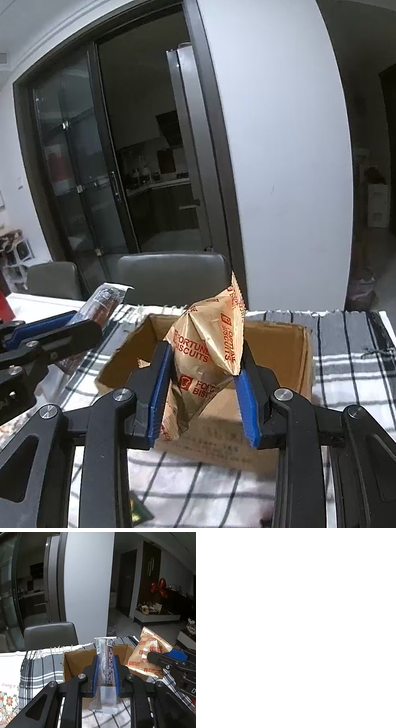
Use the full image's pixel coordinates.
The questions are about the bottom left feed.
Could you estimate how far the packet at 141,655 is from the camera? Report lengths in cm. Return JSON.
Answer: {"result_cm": 13.3}
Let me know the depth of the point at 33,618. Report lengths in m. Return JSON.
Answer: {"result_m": 2.586}
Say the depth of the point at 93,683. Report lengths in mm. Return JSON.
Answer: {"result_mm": 72}
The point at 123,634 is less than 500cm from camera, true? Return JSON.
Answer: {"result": true}
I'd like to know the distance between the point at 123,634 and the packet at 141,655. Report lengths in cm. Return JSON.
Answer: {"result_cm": 193.8}
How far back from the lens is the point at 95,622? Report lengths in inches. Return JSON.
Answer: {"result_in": 55.0}
